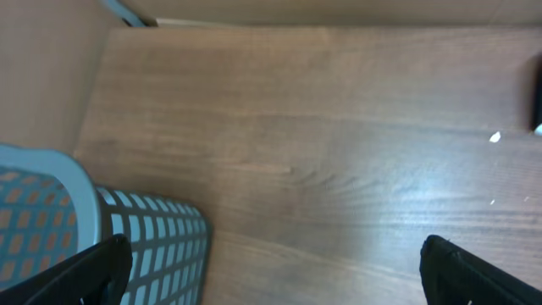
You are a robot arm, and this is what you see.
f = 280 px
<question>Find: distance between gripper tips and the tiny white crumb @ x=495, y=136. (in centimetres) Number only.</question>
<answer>42.5</answer>
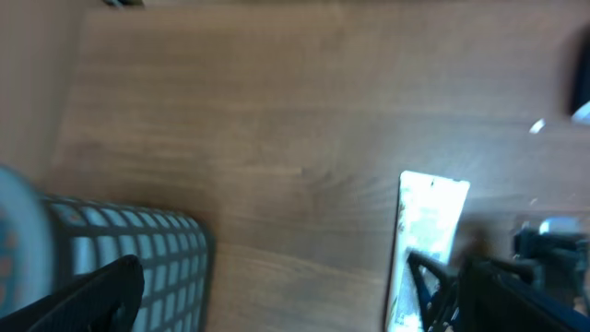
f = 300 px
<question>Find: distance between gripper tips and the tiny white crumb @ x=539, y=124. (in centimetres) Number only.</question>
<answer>39.9</answer>
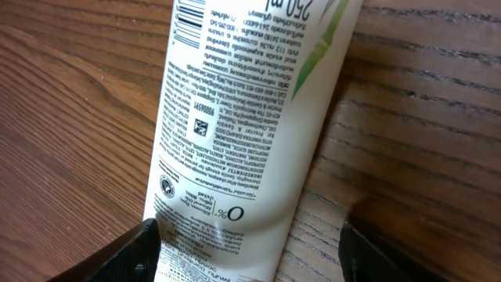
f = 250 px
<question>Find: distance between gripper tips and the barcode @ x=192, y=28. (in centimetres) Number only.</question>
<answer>7.2</answer>
